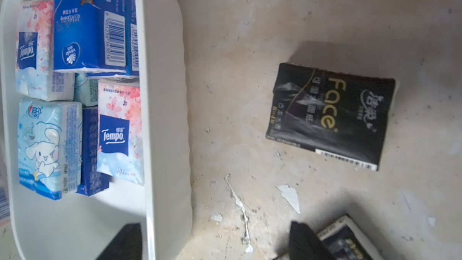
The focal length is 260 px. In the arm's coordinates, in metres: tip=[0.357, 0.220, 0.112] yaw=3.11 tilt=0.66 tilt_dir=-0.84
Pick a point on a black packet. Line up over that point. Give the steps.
Black packet: at (329, 117)
Spot straight below the gripper: (270, 169)
Error right in the picture ≈ 0.038 m
Error up in the picture ≈ 0.038 m
Picture right, in the arm's axes = (cos(yaw), sin(yaw)) = (cos(3.11), sin(3.11)) = (-1.000, 0.032)
Picture up, in the arm's axes = (-sin(yaw), cos(yaw)) = (-0.032, -1.000)
Move = error right · picture right + error up · picture up = 0.038 · (-1.000, 0.032) + 0.038 · (-0.032, -1.000) = (-0.039, -0.037) m
Goal = tip + move = (0.357, 0.220) + (-0.039, -0.037) = (0.318, 0.183) m
Distance to move = √((-0.039)² + (-0.037)²) = 0.054 m
Lined up before moving (within 0.02 m)? 0.054 ≥ 0.02, so no
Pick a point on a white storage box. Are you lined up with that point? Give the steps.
White storage box: at (64, 231)
Spot straight below the gripper: (270, 169)
Error right in the picture ≈ -0.184 m
Error up in the picture ≈ -0.074 m
Picture right, in the arm's axes = (cos(yaw), sin(yaw)) = (cos(3.11), sin(3.11)) = (-1.000, 0.032)
Picture up, in the arm's axes = (-sin(yaw), cos(yaw)) = (-0.032, -1.000)
Move = error right · picture right + error up · picture up = -0.184 · (-1.000, 0.032) + (-0.074) · (-0.032, -1.000) = (0.186, 0.068) m
Goal = tip + move = (0.357, 0.220) + (0.186, 0.068) = (0.543, 0.288) m
Distance to move = √(0.186² + 0.068²) = 0.198 m
Lined up (within 0.02 m)? 0.198 ≥ 0.02, so no
